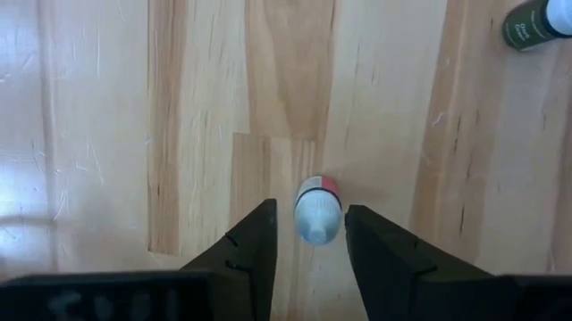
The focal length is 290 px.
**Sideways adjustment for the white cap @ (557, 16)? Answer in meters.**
Right 0.079 meters

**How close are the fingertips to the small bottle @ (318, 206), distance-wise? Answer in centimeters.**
0.4 centimeters

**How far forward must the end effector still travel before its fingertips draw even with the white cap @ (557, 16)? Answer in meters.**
0.010 meters

